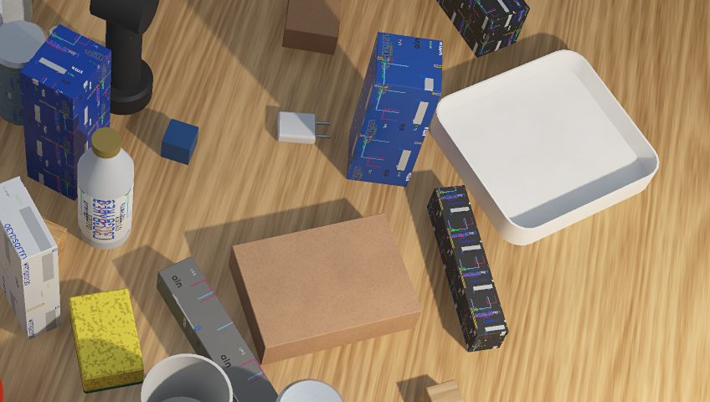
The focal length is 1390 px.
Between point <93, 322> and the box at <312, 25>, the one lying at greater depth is the box at <312, 25>.
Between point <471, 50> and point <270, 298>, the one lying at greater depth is point <471, 50>.
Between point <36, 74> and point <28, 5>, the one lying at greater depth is point <28, 5>.
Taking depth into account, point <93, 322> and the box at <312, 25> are 1.6ft apart.
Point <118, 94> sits 5.3ft from the camera.
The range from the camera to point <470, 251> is 5.2ft.
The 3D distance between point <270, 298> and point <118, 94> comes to 1.0ft.
